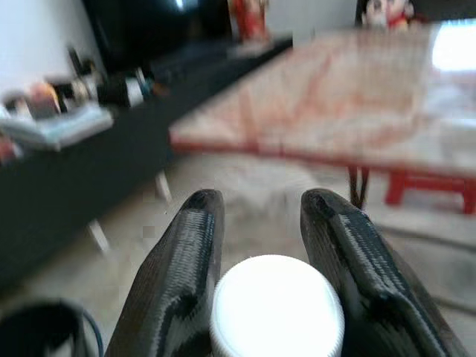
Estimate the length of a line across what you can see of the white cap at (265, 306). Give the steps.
True size ≈ 2.6 cm
Endpoints: (213, 306), (340, 306)
Apparent size = 340 − 213 = 127 px
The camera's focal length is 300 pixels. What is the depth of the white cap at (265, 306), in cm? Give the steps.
Depth = focal length × true size / apparent size = 300 × 2.6 / 127 = 6.1 cm
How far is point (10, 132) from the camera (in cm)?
99.5
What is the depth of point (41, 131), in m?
0.93
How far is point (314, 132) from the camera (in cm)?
45.4
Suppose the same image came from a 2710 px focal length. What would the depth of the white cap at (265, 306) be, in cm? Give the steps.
Depth = focal length × true size / apparent size = 2710 × 2.6 / 127 = 55.5 cm
